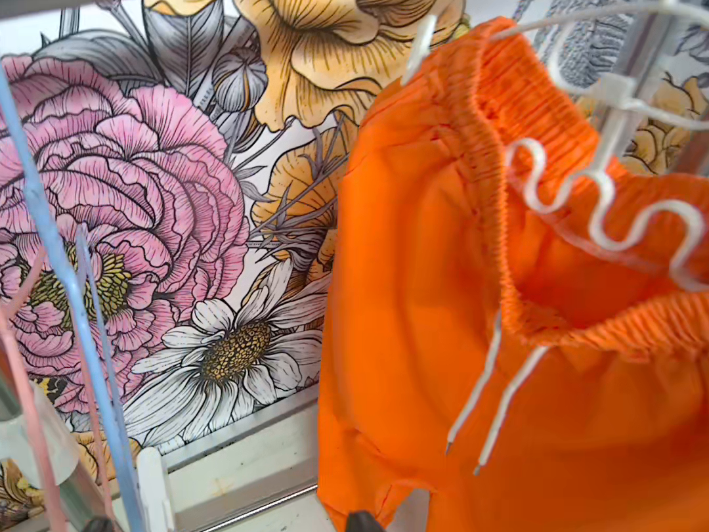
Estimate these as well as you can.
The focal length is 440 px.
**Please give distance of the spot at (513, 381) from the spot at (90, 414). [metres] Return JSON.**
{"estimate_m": 0.432}

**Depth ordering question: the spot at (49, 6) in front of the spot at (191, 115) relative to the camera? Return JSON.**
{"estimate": true}

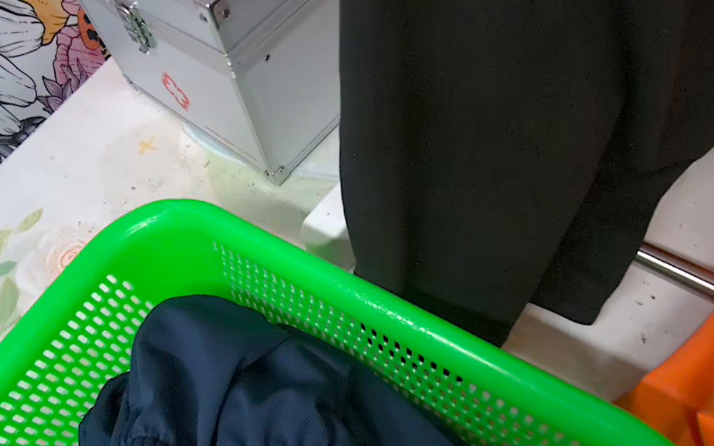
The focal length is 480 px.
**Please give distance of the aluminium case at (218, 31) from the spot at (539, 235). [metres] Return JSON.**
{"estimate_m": 0.233}

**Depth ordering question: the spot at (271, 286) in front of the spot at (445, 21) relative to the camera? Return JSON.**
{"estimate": false}

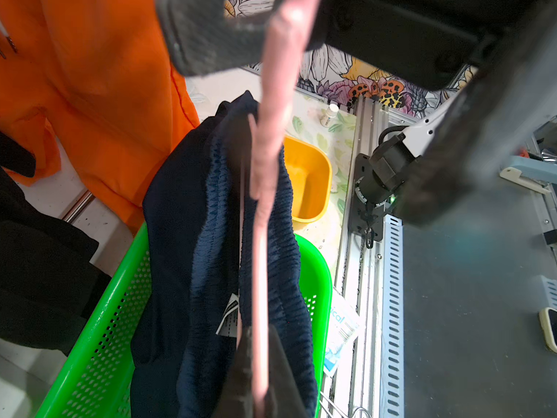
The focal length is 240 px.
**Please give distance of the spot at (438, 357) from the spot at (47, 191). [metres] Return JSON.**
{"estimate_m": 0.711}

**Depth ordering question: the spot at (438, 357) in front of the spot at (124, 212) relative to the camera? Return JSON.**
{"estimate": false}

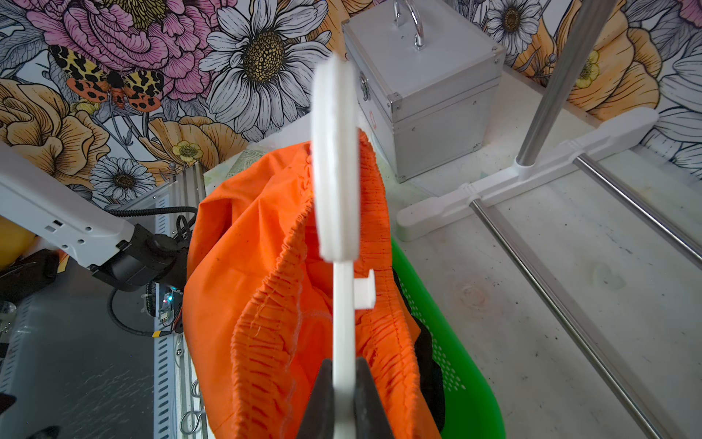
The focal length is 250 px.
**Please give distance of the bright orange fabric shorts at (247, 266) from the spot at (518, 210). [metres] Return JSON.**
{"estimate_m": 0.394}

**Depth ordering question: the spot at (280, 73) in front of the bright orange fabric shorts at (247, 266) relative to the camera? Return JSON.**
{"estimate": false}

